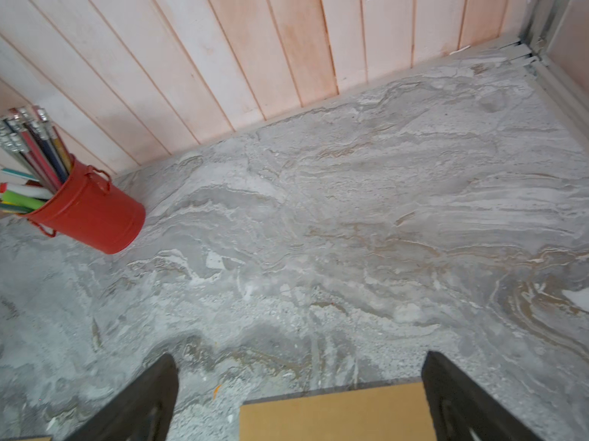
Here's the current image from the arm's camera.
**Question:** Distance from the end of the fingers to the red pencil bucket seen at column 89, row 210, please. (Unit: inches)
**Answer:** 15.3

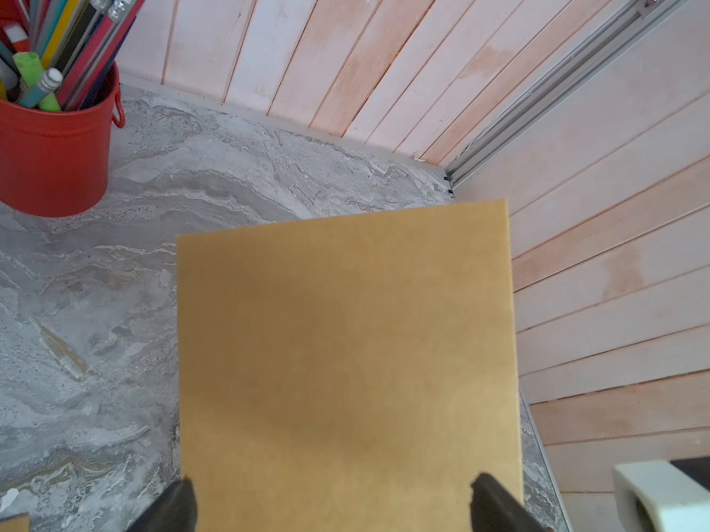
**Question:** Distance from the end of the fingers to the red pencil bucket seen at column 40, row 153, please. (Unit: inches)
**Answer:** 11.2

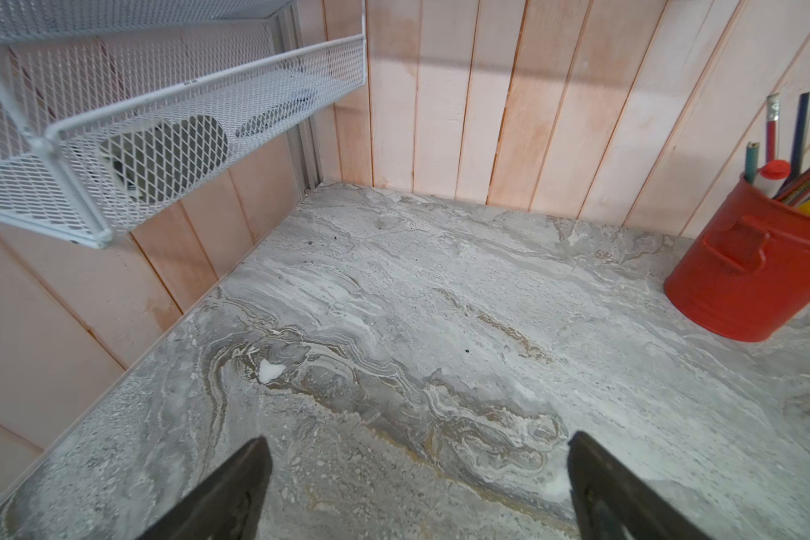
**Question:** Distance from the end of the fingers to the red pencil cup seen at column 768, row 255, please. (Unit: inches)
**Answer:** 12.3

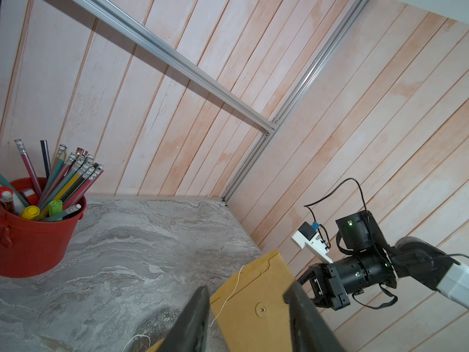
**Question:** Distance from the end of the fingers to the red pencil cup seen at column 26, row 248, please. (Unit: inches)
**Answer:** 14.5

